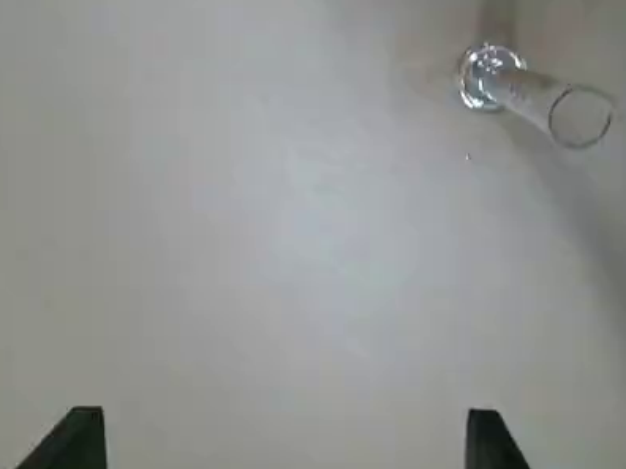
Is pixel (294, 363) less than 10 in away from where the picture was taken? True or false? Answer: false
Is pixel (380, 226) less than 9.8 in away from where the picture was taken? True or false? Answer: false
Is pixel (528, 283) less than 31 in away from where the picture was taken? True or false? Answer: true
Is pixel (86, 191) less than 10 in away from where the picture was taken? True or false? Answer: false
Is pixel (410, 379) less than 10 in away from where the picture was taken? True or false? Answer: false
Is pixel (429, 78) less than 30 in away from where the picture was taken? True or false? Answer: true
